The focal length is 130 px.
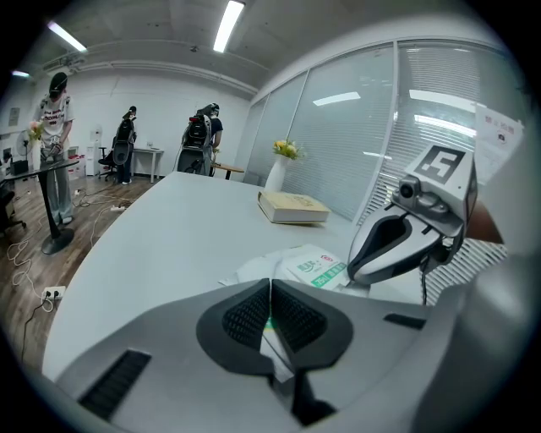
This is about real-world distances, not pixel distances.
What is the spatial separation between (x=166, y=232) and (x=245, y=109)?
4.099 meters

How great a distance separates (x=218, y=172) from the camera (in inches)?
125.09

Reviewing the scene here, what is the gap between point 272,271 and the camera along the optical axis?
127 mm

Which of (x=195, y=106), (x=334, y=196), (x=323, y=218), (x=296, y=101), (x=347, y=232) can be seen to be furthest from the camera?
(x=195, y=106)

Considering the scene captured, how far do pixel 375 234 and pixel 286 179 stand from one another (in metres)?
1.326

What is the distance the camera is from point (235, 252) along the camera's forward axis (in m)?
0.200

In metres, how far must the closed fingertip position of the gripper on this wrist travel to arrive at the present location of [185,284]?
0.106

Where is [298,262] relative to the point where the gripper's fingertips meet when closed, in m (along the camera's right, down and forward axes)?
(0.027, 0.003, 0.038)

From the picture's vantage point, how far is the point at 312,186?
1.081 m

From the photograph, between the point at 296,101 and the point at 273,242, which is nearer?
the point at 273,242

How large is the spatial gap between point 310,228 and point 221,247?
0.303 meters

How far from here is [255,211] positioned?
0.404m

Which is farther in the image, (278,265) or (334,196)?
(334,196)

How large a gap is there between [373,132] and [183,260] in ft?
3.707

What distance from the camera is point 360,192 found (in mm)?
728

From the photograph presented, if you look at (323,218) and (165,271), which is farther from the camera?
(323,218)

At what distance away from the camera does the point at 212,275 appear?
145 millimetres

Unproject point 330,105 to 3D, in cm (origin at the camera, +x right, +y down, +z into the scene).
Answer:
(56.5, -103.1, 89.4)

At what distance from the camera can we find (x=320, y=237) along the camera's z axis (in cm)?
36.8

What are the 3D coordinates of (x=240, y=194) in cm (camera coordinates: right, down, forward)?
(-12.8, -9.3, 54.4)

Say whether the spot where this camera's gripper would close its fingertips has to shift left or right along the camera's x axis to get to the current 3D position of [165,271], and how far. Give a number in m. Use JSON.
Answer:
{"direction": "left", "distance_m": 0.134}

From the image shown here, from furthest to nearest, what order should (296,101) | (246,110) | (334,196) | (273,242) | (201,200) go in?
(246,110), (296,101), (334,196), (201,200), (273,242)

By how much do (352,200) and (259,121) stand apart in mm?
2436

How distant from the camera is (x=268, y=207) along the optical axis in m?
0.383

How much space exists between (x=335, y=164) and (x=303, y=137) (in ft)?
1.793

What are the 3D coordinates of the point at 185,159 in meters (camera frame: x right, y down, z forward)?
(-0.986, -0.667, 1.264)

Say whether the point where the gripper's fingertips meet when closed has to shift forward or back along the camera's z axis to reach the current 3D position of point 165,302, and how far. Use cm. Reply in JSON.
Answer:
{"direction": "back", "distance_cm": 2.0}
